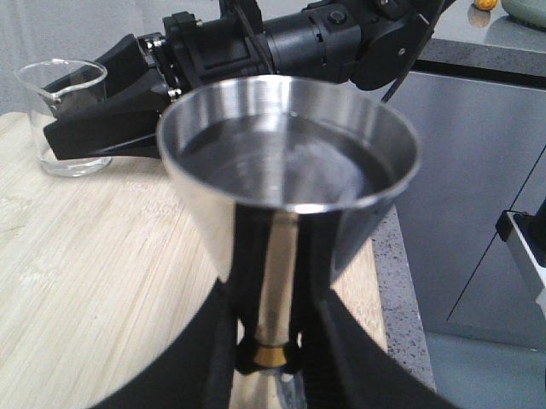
**Question:** What's the camera depth reading for pixel (287,158)?
A. 0.101 metres
B. 0.064 metres
C. 0.161 metres
**Answer:** A.

**Question:** Camera-to-pixel (396,164) range?
A. 0.060 metres
B. 0.090 metres
**Answer:** B.

**Question:** Camera distance of pixel (144,161)?
A. 0.296 metres
B. 0.482 metres
**Answer:** A.

**Question:** which is nearer, pixel (287,342) or pixel (428,117)
A. pixel (428,117)
B. pixel (287,342)
**Answer:** B.

**Question:** For this image, is pixel (164,300) less than 0.3 metres away from the camera?
A. Yes
B. No
**Answer:** A.

